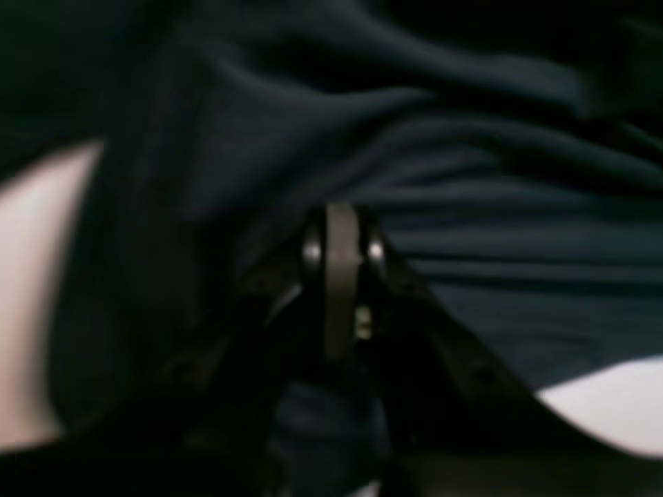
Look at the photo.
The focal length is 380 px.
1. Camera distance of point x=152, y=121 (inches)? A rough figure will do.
I'd estimate 5 inches.
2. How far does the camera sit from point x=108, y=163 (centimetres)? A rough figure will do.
Around 12 centimetres.
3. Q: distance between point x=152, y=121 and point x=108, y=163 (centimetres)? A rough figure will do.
They're about 2 centimetres apart.
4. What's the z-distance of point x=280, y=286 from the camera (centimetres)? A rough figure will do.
Around 8 centimetres.
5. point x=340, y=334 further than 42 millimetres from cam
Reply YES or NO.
YES
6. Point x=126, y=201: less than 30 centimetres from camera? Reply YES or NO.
YES
